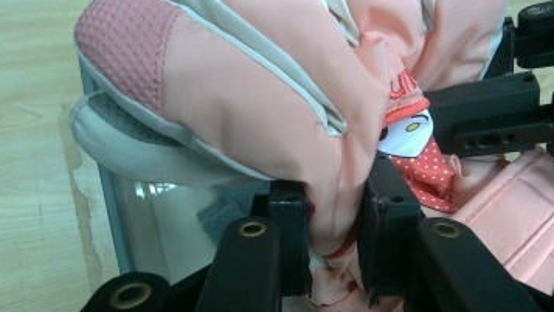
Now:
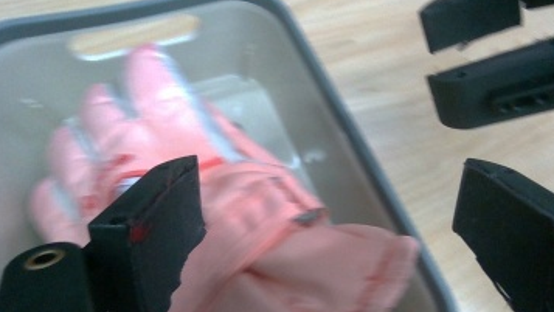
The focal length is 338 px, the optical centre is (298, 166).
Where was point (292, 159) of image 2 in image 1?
hidden
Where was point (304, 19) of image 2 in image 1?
hidden
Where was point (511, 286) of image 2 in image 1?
on the gripper
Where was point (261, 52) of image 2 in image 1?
hidden
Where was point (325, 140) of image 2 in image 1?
hidden
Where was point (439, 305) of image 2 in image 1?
out of view
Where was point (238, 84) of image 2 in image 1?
hidden
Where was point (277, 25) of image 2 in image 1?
hidden
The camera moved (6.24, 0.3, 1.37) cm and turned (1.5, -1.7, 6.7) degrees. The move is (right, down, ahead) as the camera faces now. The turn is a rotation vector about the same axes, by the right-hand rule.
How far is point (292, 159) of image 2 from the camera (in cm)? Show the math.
Same point in image 1: hidden, so can't triangulate
Estimated depth ≈ 27.8 cm
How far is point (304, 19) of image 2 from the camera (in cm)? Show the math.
Same point in image 1: hidden, so can't triangulate
Estimated depth ≈ 35.0 cm
